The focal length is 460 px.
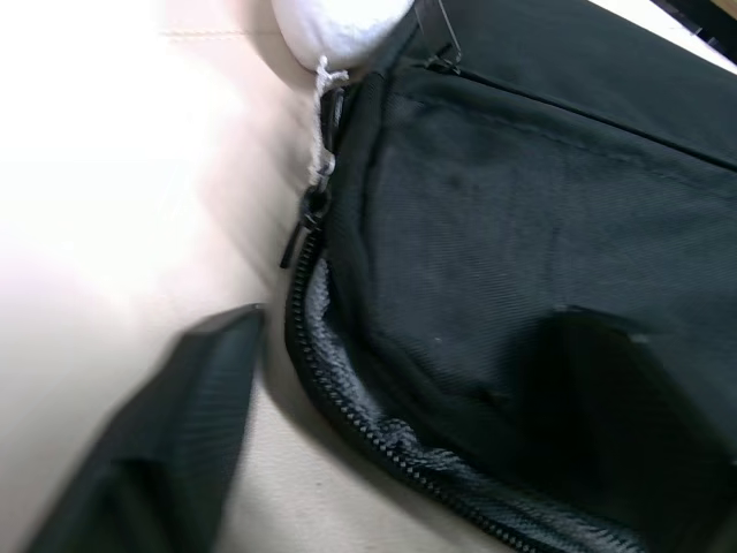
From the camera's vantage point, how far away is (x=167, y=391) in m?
0.06

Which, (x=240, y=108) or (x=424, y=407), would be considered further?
(x=240, y=108)

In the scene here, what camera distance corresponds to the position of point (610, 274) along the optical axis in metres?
0.10

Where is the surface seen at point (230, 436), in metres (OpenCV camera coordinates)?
(-0.022, 0.026, 0.073)

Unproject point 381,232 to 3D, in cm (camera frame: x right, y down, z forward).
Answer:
(0.3, -0.9, 9.0)

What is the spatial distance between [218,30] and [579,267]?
0.14m

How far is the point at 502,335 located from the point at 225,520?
0.196ft

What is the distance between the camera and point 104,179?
10.9cm

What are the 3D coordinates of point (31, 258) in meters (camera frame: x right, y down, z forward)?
(-0.069, -0.004, 0.092)

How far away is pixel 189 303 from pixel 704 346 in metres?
0.12

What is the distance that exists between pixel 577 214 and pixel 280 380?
0.258 feet

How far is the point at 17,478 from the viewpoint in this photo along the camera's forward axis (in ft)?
0.23

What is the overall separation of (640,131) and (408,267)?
0.283 feet

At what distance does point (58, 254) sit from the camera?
0.310ft

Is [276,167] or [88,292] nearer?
[88,292]

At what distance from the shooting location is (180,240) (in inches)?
4.19

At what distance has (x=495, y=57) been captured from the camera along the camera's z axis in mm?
124

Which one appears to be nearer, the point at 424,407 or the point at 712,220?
the point at 424,407

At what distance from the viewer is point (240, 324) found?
0.259ft

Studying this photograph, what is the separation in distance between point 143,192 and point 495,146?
87mm

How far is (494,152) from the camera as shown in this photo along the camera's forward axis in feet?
0.36
